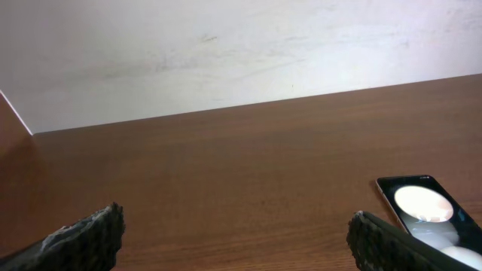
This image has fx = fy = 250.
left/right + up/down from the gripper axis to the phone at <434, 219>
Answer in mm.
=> Right 215 millimetres / down 130 millimetres.
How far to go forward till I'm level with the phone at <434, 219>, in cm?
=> 13.1 centimetres.
